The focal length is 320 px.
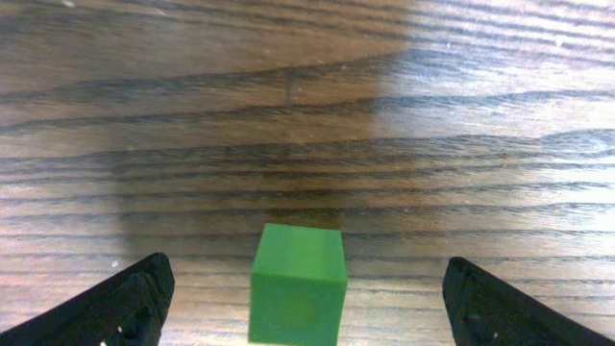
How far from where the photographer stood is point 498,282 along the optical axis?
0.266ft

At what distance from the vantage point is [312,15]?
8.7cm

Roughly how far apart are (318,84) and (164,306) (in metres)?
0.080

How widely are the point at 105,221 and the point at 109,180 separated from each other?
16 mm

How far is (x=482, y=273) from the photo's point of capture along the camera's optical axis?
0.086 metres

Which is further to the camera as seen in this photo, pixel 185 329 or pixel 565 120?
pixel 185 329

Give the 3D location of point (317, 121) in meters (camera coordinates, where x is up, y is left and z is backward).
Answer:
(0.017, -0.004, -0.096)

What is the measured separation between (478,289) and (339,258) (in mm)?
37

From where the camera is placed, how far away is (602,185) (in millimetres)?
101

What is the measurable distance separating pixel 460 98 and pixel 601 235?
0.234 feet

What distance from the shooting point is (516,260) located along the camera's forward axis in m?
0.111

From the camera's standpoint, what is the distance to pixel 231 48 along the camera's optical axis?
0.090m

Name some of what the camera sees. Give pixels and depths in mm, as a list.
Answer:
- green cube (299, 283): 84 mm

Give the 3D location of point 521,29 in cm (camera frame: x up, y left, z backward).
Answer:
(4.1, -6.0, -8.7)

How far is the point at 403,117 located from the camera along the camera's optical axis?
0.096 meters

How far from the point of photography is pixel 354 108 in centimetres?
9.5

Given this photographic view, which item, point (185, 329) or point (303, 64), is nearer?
point (303, 64)
